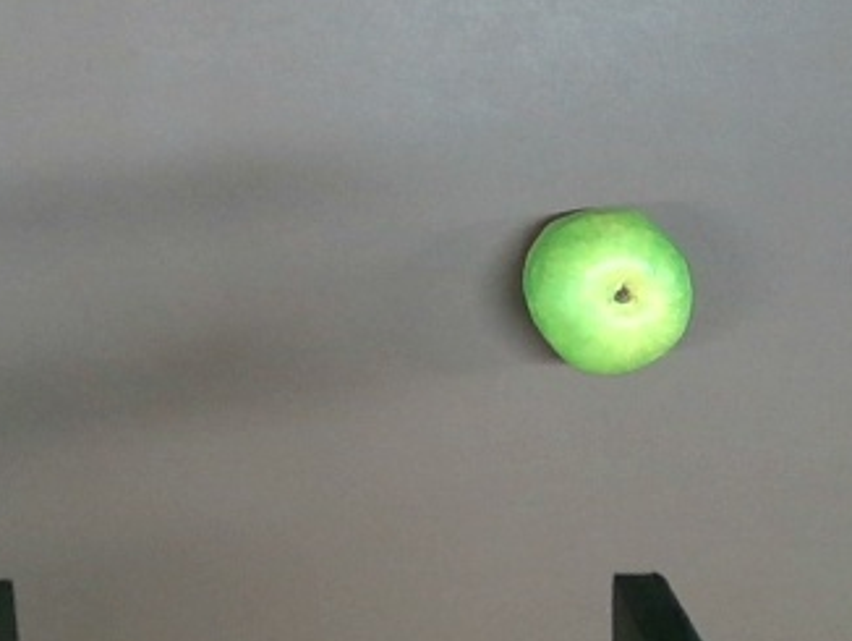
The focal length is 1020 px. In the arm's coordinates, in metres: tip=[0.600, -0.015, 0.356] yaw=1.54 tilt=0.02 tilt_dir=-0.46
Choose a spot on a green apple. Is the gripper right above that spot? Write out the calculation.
Green apple: pixel (605, 281)
Where the gripper would land: (361, 247)
Gap right in the picture ≈ 0.111 m
Gap up in the picture ≈ -0.007 m
Picture right, in the arm's axes = (cos(yaw), sin(yaw)) = (cos(1.54), sin(1.54)) = (0.031, 1.000)
Picture up, in the arm's axes = (-sin(yaw), cos(yaw)) = (-1.000, 0.031)
Move = gap right * picture right + gap up * picture up = 0.111 * (0.031, 1.000) + (-0.007) * (-1.000, 0.031) = (0.010, 0.111) m
Goal = tip + move = (0.600, -0.015) + (0.010, 0.111) = (0.610, 0.096) m
Length of the move = sqrt(0.010^2 + 0.111^2) = 0.111 m
Lined up (within 0.02 m)? 0.111 >= 0.02, so no
